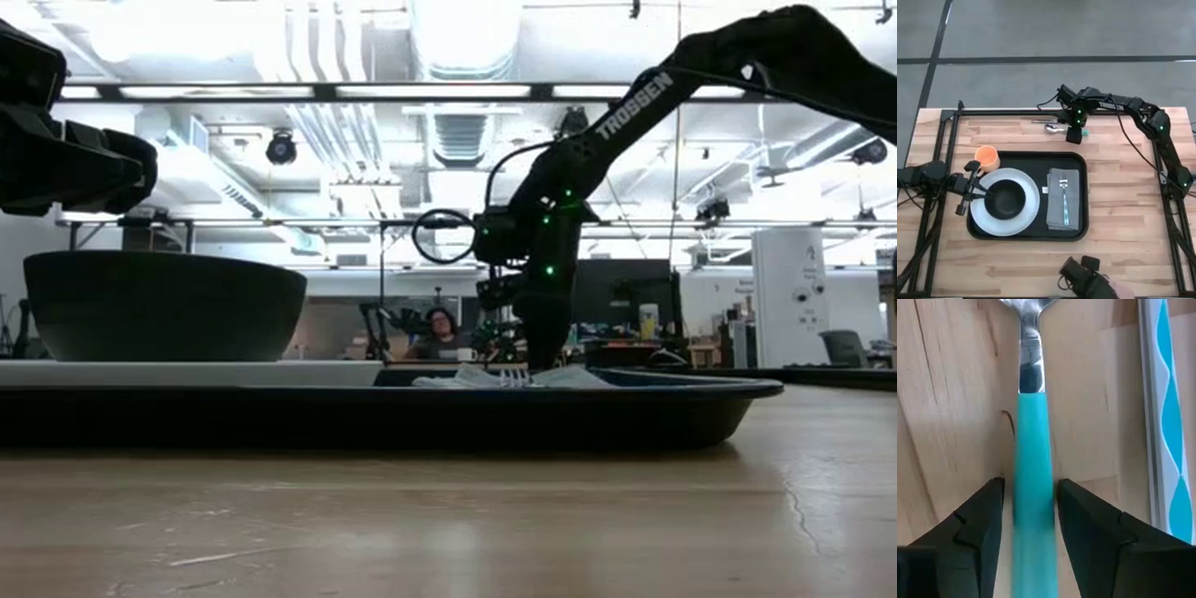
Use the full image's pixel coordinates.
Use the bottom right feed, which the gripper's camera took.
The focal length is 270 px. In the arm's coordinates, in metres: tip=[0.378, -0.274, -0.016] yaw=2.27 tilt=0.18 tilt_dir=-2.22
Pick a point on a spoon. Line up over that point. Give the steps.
Spoon: pixel (1031, 382)
Where the gripper would land: (1036, 493)
Gap right in the picture: about -0.003 m
Gap up in the picture: about 0.044 m
Picture right, in the arm's axes = (cos(yaw), sin(yaw)) = (cos(2.27), sin(2.27)) = (-0.644, 0.765)
Picture up, in the arm's axes = (-sin(yaw), cos(yaw)) = (-0.765, -0.644)
Move = gap right * picture right + gap up * picture up = -0.003 * (-0.644, 0.765) + 0.044 * (-0.765, -0.644) = (-0.032, -0.031) m
Goal = tip + move = (0.378, -0.274) + (-0.032, -0.031) = (0.346, -0.305) m
Length of the move = sqrt((-0.032)^2 + (-0.031)^2) = 0.045 m
Lined up before moving (within 0.02 m)? 0.045 >= 0.02, so no
